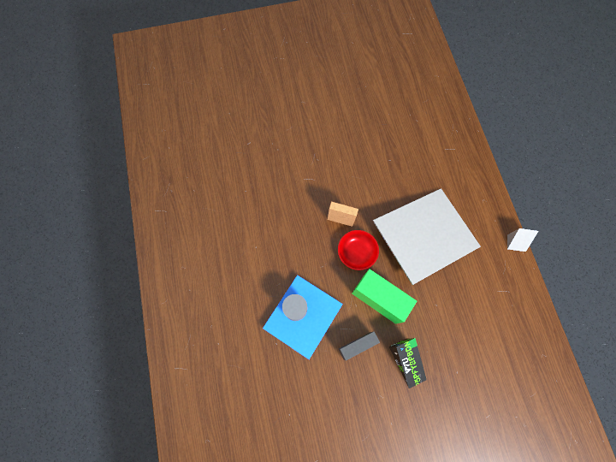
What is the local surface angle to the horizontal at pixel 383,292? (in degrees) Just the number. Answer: 0
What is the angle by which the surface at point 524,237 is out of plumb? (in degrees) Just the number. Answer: 34
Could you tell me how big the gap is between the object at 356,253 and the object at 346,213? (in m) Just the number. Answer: 0.016
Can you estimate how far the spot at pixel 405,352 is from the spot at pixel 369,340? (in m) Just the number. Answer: 0.072
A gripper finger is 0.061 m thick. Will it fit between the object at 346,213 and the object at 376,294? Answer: yes
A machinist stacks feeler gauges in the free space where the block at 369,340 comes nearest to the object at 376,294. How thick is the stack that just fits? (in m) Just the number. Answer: 0.045
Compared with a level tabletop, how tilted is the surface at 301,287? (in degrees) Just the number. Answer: 0
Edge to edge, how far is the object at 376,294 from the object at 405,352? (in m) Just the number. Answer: 0.036
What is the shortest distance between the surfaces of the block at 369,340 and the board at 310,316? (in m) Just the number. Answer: 0.041
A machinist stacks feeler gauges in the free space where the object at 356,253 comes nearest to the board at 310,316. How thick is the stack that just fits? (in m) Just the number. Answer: 0.073
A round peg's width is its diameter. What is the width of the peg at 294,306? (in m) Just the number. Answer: 0.050
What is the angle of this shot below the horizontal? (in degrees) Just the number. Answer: 74
